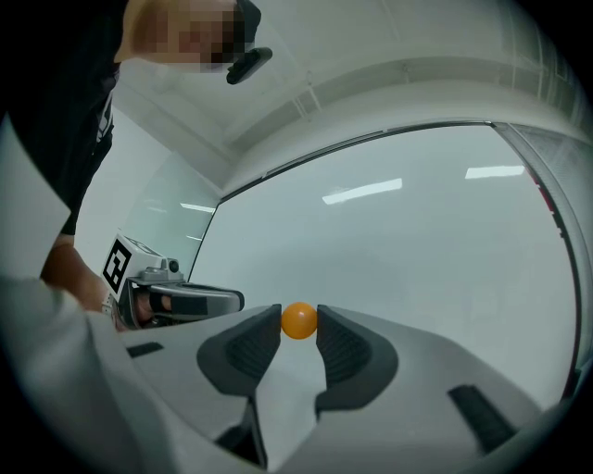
Prompt: Of point (278, 198) and the small orange ball-shaped magnet at (299, 319), is the latter farther from the camera? Write 1 for yes and 0 for no.
Response: 0

Prompt: Between the small orange ball-shaped magnet at (299, 319) and the whiteboard at (416, 241), what's the distance, in cm? A rough figure will do. Leave out the unit.
Response: 20

Prompt: Measure point (352, 223) to point (195, 250), straight line. Use cm. A rough figure will do. Leave out the unit.
Response: 185

